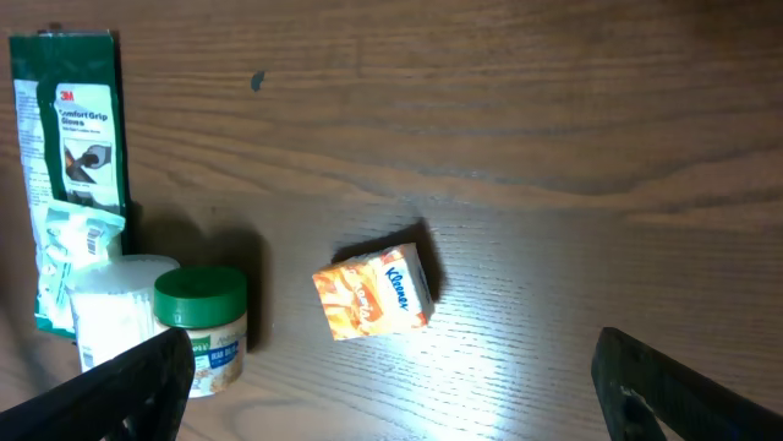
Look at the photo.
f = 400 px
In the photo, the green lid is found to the left of the gripper.
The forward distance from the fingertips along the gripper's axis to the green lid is 156 mm.
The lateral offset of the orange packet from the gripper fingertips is 10 mm to the left.
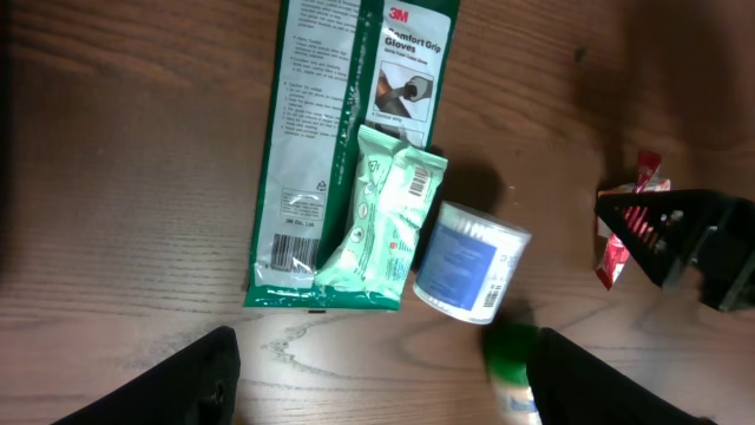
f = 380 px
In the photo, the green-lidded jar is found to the right of the gripper.
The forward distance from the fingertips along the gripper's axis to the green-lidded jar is 237 mm.
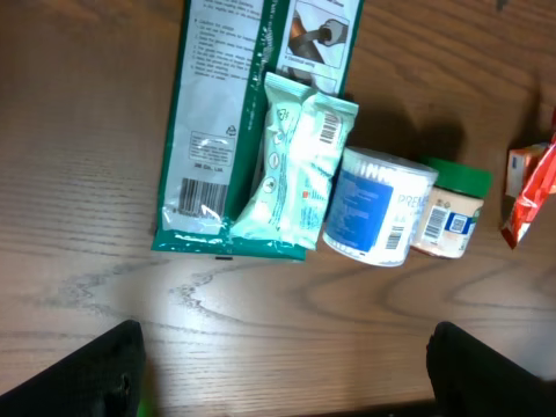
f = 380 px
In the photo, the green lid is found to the right of the gripper.
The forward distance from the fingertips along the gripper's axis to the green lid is 226 mm.
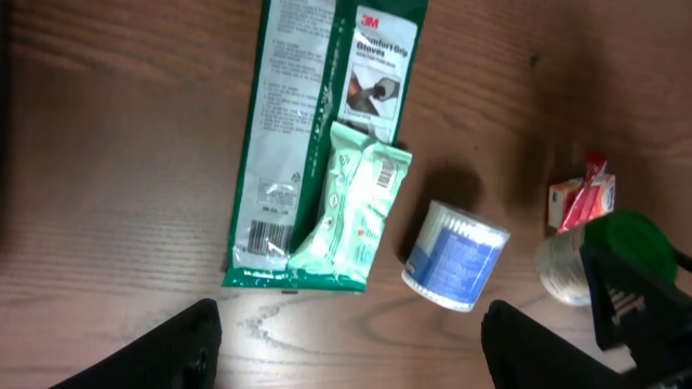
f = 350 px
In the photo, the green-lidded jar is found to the right of the gripper.
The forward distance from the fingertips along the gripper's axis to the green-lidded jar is 166 mm.
